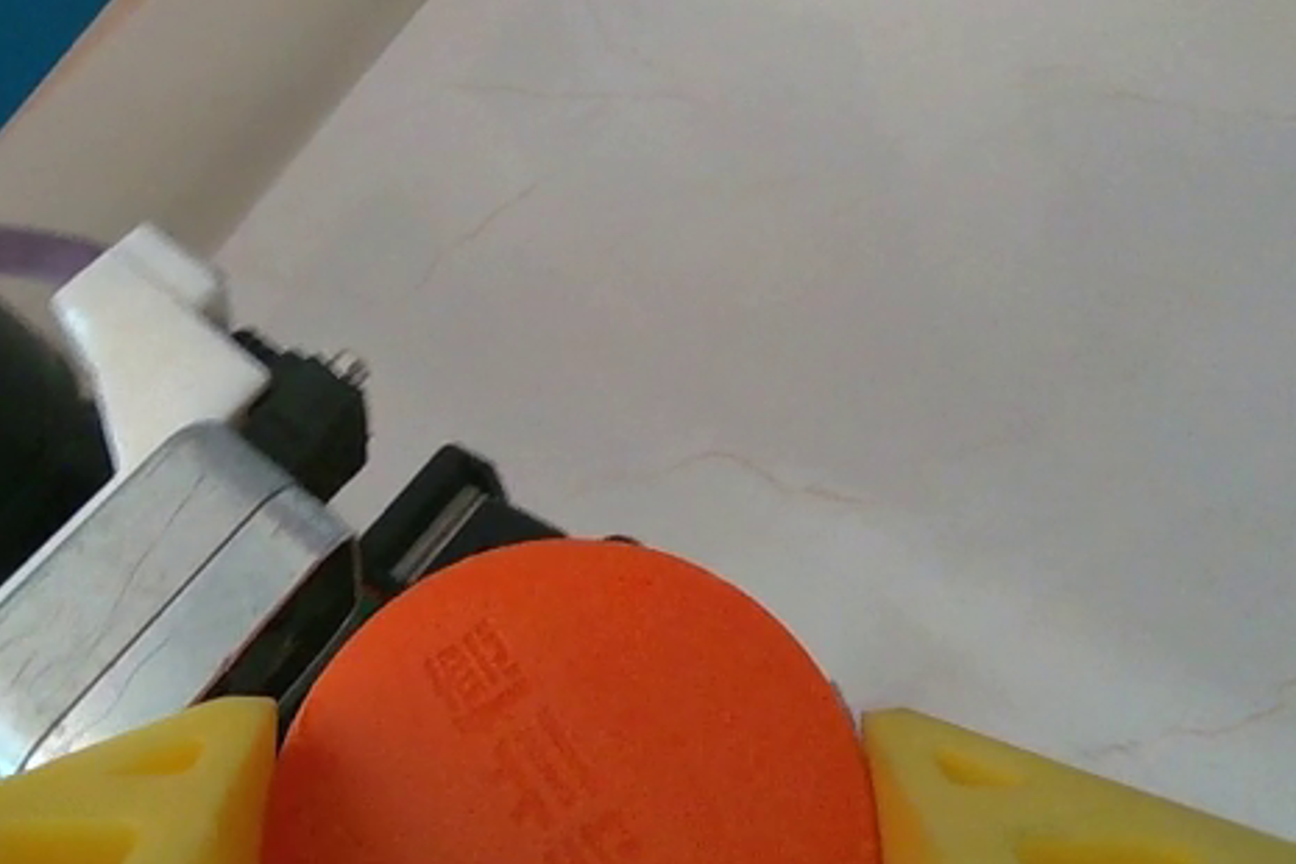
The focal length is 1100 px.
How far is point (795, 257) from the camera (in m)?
0.50
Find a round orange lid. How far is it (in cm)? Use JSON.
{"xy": [572, 798], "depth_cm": 8.2}
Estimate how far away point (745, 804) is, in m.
0.08
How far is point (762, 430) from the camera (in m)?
0.47
